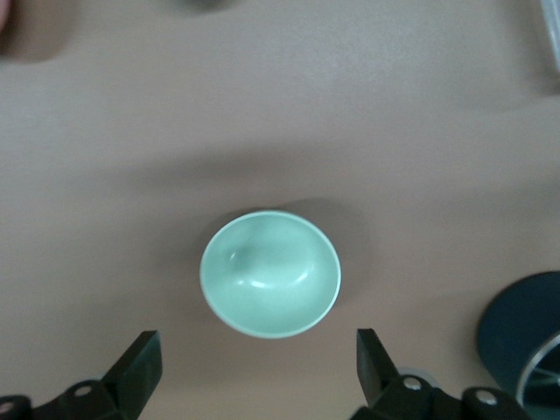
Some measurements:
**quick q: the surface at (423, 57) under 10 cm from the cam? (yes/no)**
No.

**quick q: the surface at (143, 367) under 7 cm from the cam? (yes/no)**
No.

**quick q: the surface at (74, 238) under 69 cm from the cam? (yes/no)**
Yes.

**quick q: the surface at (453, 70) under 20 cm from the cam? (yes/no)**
No.

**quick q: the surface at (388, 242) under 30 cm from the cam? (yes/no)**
No.

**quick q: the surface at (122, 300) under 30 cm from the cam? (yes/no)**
No.

